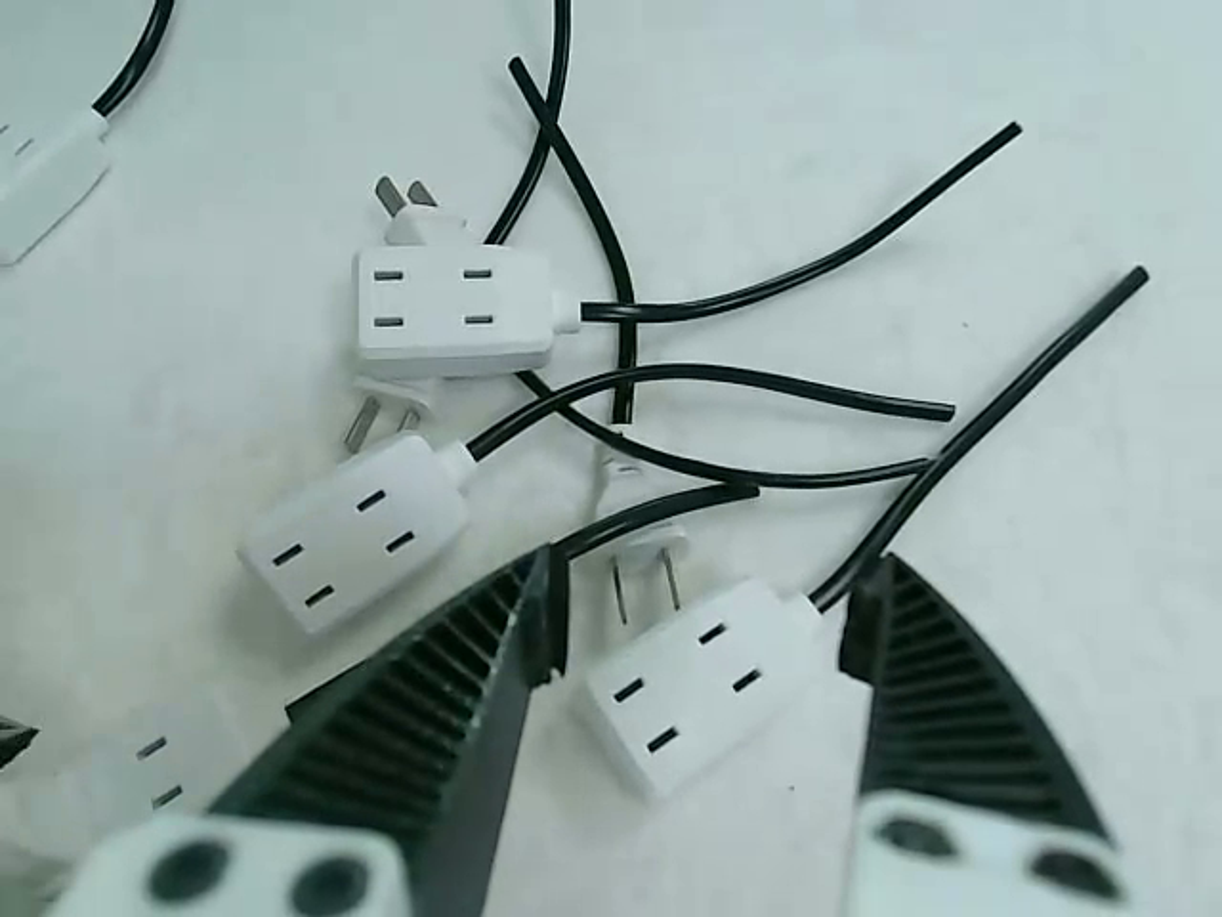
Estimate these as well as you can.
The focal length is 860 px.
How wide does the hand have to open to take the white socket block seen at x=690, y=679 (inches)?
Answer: 1.2
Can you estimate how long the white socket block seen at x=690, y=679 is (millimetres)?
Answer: 57
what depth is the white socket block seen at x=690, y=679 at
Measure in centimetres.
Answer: 18.3
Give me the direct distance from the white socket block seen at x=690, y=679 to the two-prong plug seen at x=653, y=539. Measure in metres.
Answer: 0.036
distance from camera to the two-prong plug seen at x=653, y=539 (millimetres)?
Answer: 205
